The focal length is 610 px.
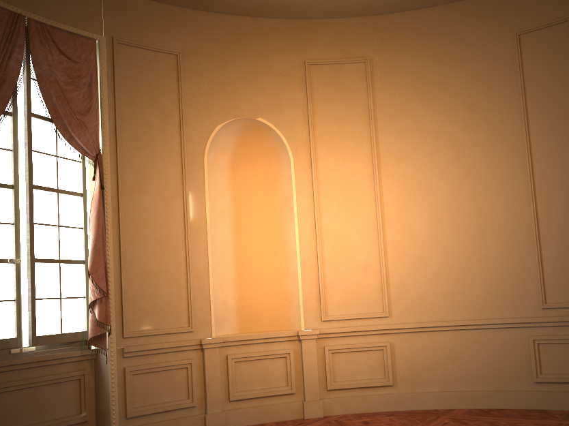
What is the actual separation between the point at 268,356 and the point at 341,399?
0.88m

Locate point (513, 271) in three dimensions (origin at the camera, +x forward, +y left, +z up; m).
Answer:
(5.94, -2.29, -0.59)

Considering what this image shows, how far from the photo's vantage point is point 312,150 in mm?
6499

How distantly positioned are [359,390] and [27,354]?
3.18 meters

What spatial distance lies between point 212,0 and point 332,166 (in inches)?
81.7

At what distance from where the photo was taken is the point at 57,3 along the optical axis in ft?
18.1

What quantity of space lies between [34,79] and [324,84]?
290 cm

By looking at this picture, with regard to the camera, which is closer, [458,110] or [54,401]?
[54,401]

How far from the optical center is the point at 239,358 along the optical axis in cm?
600

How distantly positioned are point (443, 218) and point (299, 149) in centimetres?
169

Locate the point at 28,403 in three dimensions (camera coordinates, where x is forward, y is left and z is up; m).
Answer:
(4.99, 2.10, -1.57)

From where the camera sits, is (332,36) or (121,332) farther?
(332,36)

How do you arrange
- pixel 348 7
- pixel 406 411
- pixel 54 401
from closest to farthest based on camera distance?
pixel 54 401, pixel 406 411, pixel 348 7

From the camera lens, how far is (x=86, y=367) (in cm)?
548

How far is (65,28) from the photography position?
18.2 feet

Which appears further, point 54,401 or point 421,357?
point 421,357

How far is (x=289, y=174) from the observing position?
652 centimetres

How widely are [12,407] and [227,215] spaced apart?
9.22 feet

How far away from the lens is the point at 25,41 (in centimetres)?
526

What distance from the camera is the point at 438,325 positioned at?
20.1 feet

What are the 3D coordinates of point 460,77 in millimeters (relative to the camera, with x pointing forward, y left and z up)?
(6384, -1857, 1433)

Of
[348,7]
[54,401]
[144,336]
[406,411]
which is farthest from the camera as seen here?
[348,7]

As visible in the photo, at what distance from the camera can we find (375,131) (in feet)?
21.5
